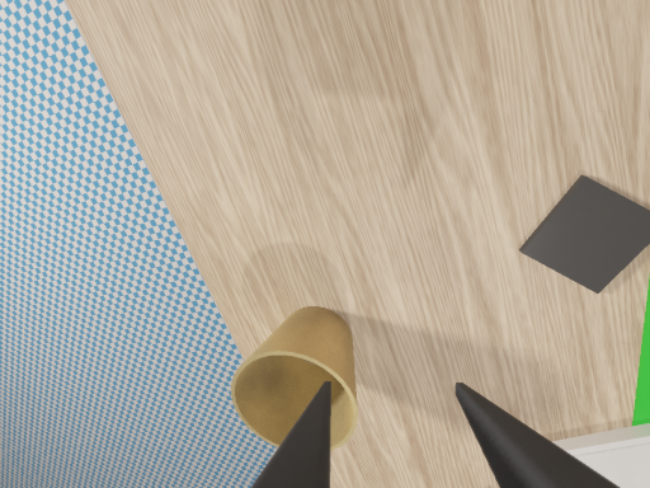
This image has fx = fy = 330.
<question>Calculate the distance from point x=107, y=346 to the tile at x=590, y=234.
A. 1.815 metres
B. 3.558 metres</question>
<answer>A</answer>
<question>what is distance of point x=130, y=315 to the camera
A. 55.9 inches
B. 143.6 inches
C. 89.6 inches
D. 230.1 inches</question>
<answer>A</answer>
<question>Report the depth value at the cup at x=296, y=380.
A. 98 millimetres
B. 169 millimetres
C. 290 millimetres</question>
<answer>C</answer>
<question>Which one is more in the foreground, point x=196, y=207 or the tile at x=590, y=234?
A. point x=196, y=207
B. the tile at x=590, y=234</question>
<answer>B</answer>
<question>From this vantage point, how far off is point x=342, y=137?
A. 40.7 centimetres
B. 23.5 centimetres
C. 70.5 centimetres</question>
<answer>B</answer>
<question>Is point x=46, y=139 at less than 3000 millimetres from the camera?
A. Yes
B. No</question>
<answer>A</answer>
